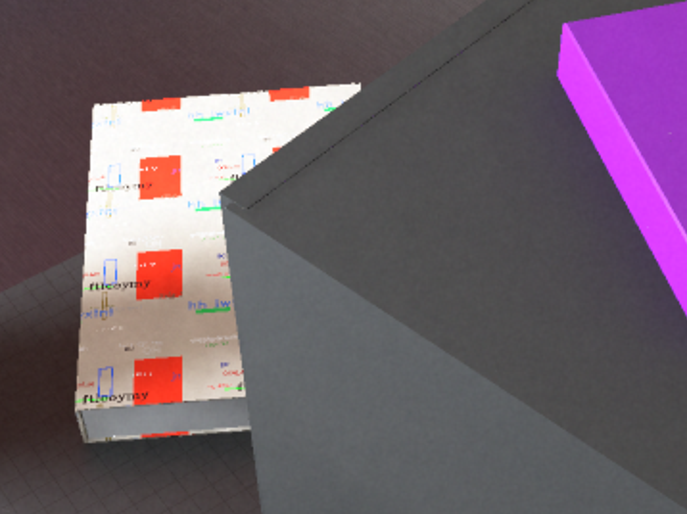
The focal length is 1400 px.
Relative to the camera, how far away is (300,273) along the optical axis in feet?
1.475

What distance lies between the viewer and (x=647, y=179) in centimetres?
43.2

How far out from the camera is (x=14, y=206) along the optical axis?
83.1 cm

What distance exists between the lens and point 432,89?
1.640 ft

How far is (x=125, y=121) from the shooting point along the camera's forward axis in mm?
836
